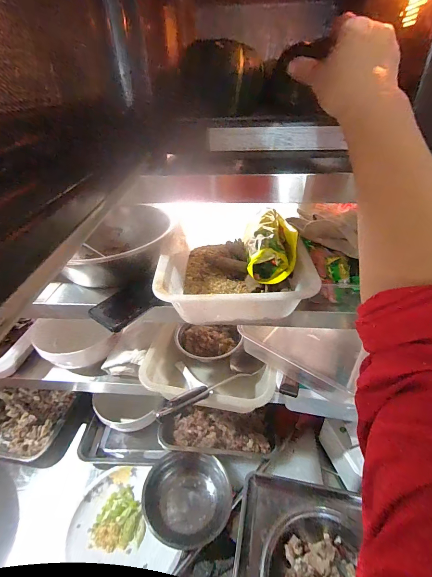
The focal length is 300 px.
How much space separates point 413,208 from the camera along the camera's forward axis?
0.242 metres

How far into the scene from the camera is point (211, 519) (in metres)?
0.608

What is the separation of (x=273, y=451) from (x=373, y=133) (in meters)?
0.675

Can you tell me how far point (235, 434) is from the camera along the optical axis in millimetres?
732

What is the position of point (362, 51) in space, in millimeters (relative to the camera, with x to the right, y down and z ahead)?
(133, -215, 271)

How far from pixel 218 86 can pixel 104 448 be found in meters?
0.832

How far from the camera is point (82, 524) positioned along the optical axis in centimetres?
62.6

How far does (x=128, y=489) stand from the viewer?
26.92 inches

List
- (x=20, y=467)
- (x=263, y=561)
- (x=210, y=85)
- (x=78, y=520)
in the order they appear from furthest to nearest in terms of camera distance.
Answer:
(x=20, y=467) → (x=78, y=520) → (x=263, y=561) → (x=210, y=85)

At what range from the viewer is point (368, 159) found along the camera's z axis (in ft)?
0.877

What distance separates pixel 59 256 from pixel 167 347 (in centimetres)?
55.0

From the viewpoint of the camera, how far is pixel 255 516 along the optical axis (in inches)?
21.11

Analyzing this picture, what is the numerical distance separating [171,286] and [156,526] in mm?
483

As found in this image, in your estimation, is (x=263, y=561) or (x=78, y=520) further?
(x=78, y=520)

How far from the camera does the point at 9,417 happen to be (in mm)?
841

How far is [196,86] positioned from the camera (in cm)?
36.9

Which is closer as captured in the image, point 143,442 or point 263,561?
point 263,561

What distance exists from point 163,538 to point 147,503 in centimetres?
6.8

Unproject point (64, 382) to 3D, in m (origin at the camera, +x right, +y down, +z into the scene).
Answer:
(-0.435, 0.269, 0.860)

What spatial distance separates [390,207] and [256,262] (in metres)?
0.241

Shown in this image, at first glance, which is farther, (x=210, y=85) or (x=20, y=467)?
(x=20, y=467)

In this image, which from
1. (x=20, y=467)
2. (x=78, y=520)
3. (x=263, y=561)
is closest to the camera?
(x=263, y=561)

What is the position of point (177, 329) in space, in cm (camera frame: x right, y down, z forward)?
(-9.3, 9.7, 71.5)
